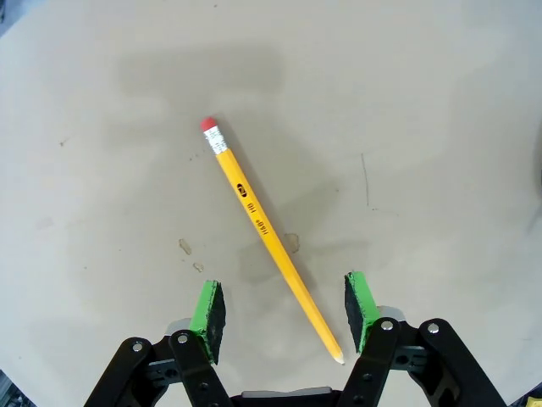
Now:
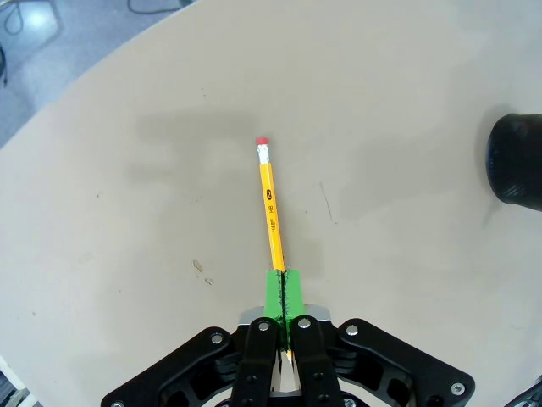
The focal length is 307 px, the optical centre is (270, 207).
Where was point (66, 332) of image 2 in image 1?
[28, 307]
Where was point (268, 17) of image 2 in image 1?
out of view
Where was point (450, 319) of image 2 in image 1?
[472, 331]
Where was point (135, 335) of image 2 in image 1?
[105, 320]
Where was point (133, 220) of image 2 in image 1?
[105, 179]
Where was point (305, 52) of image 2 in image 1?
out of view
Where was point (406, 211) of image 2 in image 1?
[455, 205]
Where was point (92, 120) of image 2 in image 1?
[65, 47]
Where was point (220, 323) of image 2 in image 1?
hidden
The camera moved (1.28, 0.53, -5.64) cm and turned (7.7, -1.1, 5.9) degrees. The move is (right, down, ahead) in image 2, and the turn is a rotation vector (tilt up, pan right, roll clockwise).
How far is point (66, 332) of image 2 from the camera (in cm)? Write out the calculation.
Match in image 1: (28, 307)
Lens distortion: too large to triangulate
Depth by eye ≈ 22.9 cm
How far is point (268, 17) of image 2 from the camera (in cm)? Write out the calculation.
Match in image 1: out of view, so can't triangulate
Depth by eye ≈ 18.3 cm
